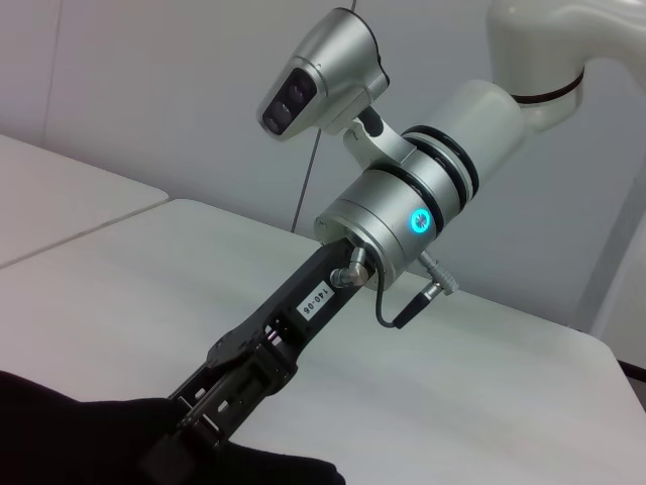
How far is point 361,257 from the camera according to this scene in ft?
1.111

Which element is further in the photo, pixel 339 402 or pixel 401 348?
pixel 401 348

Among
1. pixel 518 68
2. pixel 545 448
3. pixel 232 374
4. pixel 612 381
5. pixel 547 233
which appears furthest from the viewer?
pixel 547 233

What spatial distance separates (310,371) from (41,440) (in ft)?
0.725

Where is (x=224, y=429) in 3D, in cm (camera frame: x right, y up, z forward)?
(-4.6, -9.2, 30.8)

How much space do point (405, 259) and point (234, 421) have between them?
0.424 ft

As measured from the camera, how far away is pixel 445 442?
1.491 ft

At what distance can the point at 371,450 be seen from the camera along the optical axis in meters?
0.421

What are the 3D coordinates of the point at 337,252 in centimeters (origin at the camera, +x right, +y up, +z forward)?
(1.2, -0.3, 34.5)

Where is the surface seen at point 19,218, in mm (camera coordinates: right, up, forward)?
(-298, 28, 625)

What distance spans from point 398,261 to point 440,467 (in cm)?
16.7

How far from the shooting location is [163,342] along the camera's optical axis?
0.478 metres

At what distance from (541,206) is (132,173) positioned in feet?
1.822

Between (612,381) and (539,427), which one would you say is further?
(612,381)

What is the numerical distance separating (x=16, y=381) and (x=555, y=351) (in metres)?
0.546

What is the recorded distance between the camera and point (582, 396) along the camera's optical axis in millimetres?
592

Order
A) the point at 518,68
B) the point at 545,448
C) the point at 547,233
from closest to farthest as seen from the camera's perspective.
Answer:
the point at 518,68
the point at 545,448
the point at 547,233

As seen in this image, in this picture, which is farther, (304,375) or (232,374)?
(304,375)

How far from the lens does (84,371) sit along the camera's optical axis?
0.418 metres

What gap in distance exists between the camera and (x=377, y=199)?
352 millimetres

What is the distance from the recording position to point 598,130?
75.4 cm

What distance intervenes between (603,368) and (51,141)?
769mm

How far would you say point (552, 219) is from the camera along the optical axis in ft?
2.593
